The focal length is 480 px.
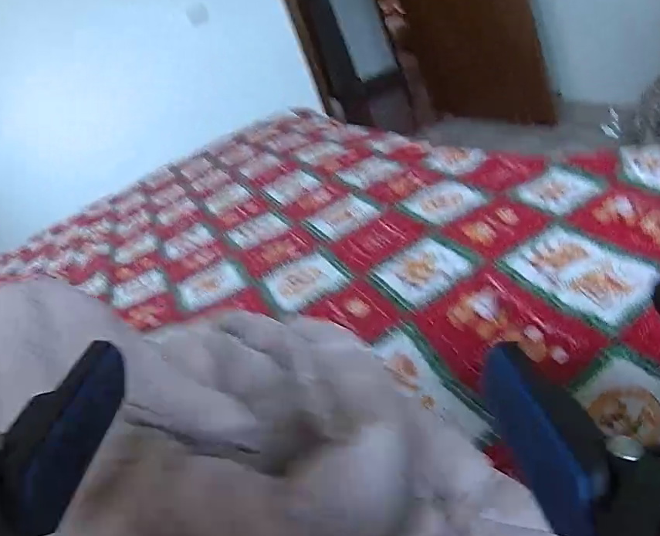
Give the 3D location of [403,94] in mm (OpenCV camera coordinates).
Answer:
(644, -1469, 3849)

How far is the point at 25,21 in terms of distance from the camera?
1.58 metres

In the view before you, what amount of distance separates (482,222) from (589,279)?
0.15m

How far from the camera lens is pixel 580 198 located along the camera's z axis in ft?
1.46

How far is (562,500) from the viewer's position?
2.84 inches

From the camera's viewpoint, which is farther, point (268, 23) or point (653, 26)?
point (268, 23)

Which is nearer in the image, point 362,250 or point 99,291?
point 362,250

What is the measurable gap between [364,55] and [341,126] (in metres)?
3.35

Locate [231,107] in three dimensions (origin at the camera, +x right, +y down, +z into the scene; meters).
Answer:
(-0.469, -0.758, 2.135)

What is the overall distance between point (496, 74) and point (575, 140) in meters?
0.58

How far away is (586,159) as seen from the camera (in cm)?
50.3

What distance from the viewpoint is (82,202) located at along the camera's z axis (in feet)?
6.47

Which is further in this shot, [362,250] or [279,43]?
[279,43]

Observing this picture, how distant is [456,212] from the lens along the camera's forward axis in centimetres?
51.1

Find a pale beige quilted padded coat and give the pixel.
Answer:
(221, 461)

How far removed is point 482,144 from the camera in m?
2.19

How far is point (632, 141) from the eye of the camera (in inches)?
61.10

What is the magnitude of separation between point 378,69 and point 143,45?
2.64 m
